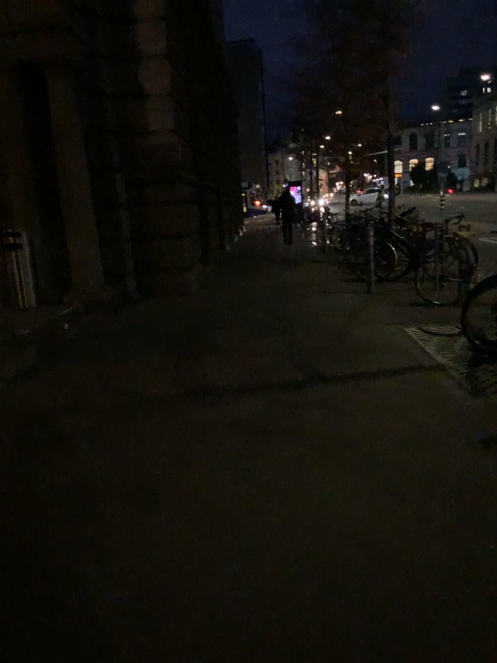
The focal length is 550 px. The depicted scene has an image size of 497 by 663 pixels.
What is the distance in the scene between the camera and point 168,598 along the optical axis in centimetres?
204

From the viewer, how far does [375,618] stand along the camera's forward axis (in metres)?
1.90

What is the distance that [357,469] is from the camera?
2936 millimetres

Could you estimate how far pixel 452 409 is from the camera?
3689 mm

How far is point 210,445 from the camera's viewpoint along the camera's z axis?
3.30 meters

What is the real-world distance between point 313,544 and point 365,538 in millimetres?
225

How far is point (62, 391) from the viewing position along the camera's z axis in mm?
4410

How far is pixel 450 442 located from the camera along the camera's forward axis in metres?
3.19

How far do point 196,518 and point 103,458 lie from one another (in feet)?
2.94

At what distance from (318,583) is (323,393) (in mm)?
2064

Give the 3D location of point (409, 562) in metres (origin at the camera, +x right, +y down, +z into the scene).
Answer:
(0.64, 0.95, 2.19)

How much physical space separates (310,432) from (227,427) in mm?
541

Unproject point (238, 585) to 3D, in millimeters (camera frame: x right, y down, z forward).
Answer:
(-35, 994, 2090)

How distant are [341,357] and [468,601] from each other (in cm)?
301

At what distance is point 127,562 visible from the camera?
226 centimetres

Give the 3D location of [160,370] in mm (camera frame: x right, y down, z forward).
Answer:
(-757, 402, 4781)

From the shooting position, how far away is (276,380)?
4.40 meters
